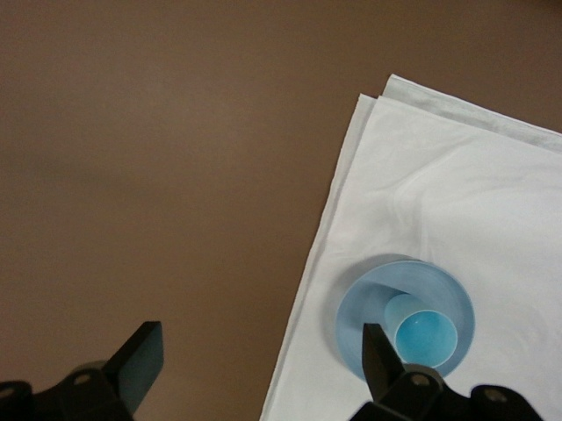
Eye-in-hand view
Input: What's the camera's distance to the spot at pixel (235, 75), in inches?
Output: Its depth is about 17.8 in.
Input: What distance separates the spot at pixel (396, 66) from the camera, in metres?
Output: The depth is 0.445 m.
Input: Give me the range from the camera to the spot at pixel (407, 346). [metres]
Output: Roughly 0.454 m.
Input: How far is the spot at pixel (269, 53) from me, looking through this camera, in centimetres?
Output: It's 44.6 cm away.
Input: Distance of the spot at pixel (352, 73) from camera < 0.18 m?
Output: No.
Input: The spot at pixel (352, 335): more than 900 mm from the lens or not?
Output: No.
